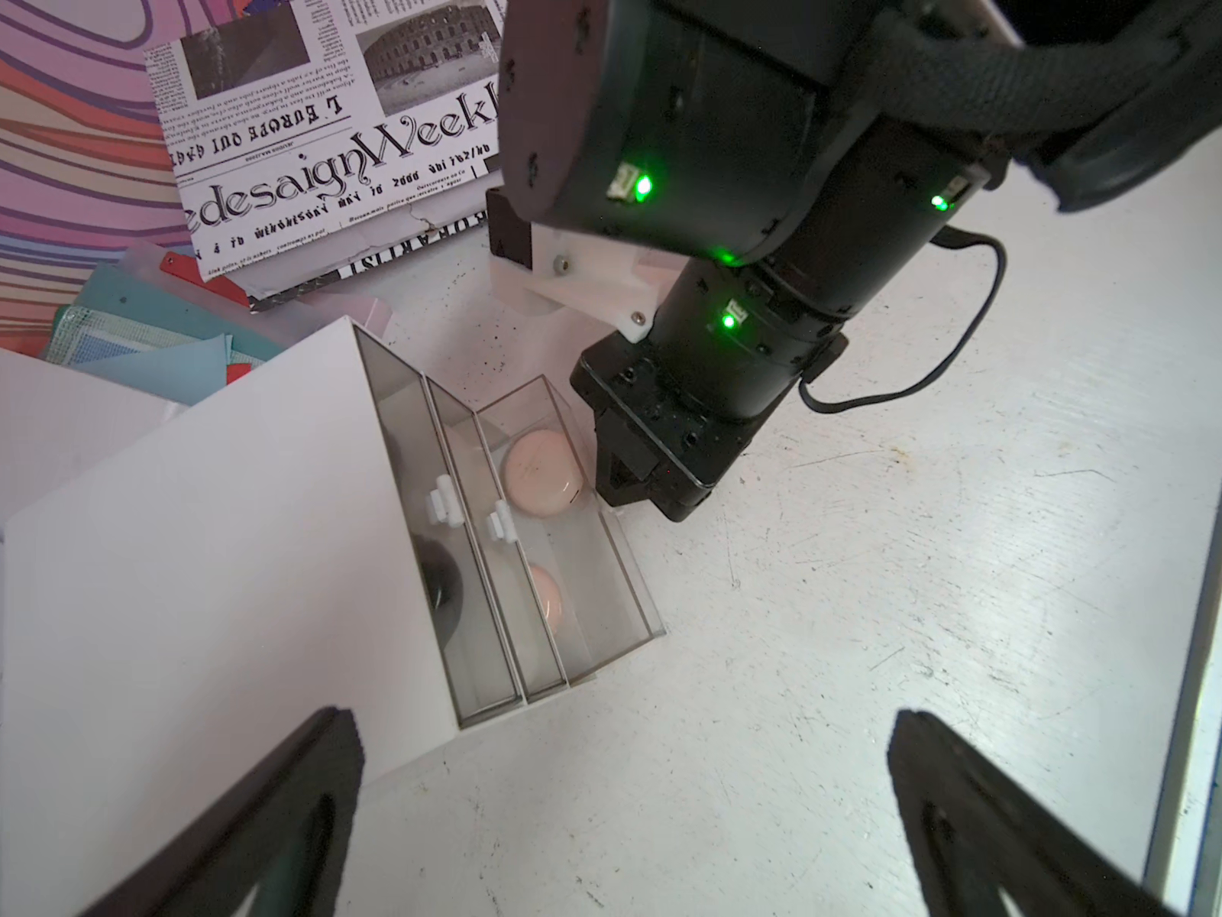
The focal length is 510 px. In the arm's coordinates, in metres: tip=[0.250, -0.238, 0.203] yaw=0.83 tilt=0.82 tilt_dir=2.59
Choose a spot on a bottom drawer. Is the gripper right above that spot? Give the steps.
Bottom drawer: at (618, 556)
Spot straight below the gripper: (719, 673)
Gap right in the image ≈ -0.057 m
Gap up in the image ≈ 0.061 m
Image right, in the arm's axes = (cos(yaw), sin(yaw)) = (cos(0.83), sin(0.83)) = (0.675, 0.738)
Image up, in the arm's axes = (-sin(yaw), cos(yaw)) = (-0.738, 0.675)
Move = gap right · image right + gap up · image up = -0.057 · (0.675, 0.738) + 0.061 · (-0.738, 0.675) = (-0.083, -0.001) m
Target = tip + move = (0.250, -0.238) + (-0.083, -0.001) = (0.167, -0.239) m
Length of the move = √((-0.083)² + (-0.001)²) = 0.083 m
Lined up (within 0.02 m)? 0.083 ≥ 0.02, so no
